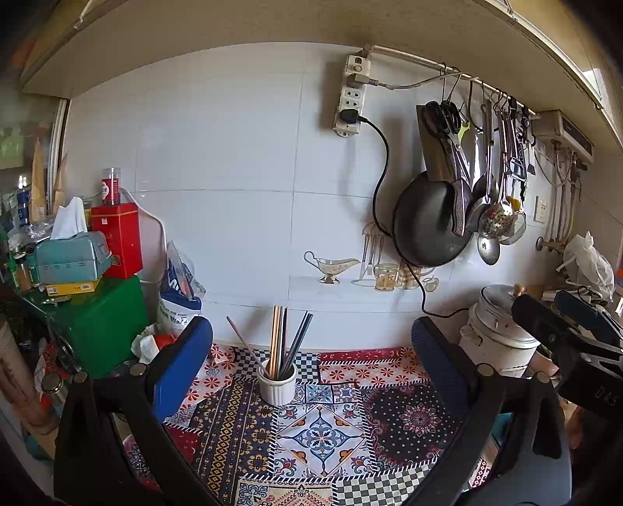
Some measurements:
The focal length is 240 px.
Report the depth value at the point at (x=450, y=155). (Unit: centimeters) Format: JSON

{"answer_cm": 41.0}

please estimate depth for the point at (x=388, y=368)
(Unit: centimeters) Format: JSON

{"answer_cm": 62.0}

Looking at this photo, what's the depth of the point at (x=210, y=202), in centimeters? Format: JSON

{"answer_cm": 52.2}

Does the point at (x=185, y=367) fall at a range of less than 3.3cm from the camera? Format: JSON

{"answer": false}

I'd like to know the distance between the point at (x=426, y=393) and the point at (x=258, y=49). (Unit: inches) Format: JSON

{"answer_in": 38.6}

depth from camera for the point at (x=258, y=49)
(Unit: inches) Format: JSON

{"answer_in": 16.3}

